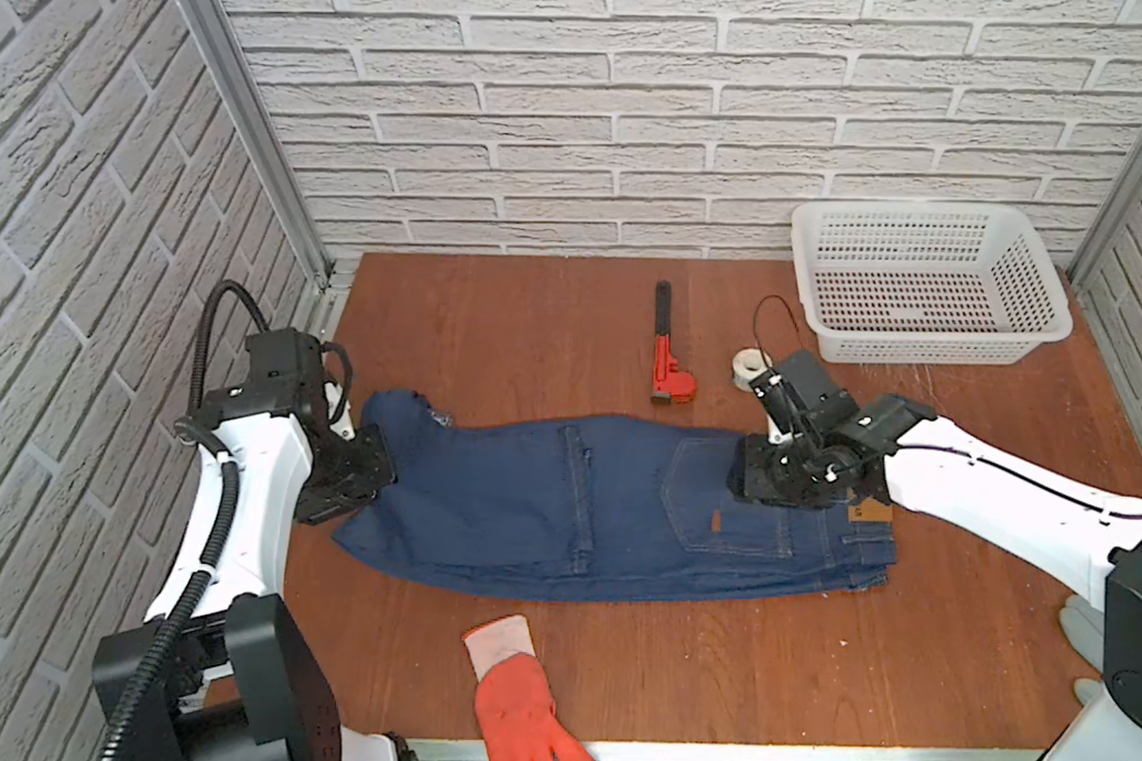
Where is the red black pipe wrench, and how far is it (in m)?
(671, 383), 1.091 m
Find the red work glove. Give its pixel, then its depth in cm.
(533, 756), 78.3 cm
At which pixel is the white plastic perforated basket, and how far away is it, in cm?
(967, 282), 124.0 cm
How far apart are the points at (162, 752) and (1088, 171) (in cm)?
123.6
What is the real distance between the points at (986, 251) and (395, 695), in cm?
101.3
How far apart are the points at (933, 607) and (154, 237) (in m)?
0.955
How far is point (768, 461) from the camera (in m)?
0.797
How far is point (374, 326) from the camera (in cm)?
116.8
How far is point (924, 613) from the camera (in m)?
0.908
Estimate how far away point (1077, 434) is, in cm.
106.5
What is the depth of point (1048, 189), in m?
1.182
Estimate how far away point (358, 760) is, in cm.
58.6
